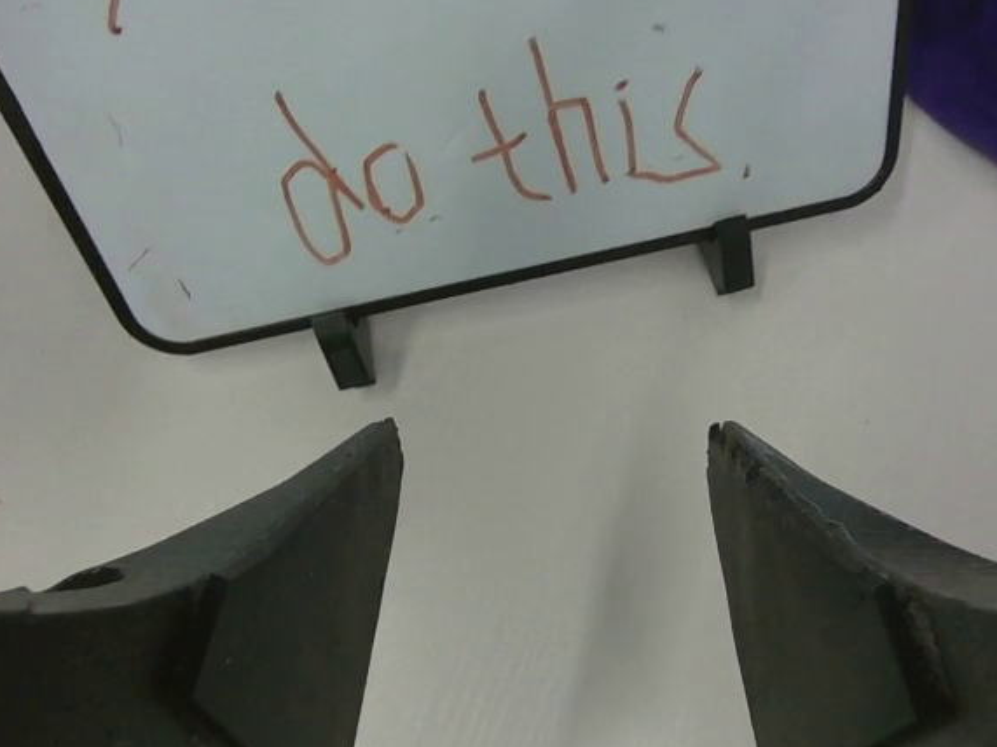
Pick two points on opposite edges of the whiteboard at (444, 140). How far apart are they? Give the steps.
True span: about 30.2 cm
Edge pixels: (20, 140), (896, 140)
Span in the image = 896 - 20 = 876 px
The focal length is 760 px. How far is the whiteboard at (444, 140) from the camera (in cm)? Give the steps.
Depth = focal length * true span / span in the image = 760 * 30.2 / 876 = 26.2 cm
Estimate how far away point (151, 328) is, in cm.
27.5
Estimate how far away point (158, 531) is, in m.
0.28
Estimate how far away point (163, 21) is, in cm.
22.4
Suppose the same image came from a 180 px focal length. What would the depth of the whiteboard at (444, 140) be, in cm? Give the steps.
Depth = focal length * true span / span in the image = 180 * 30.2 / 876 = 6.2 cm
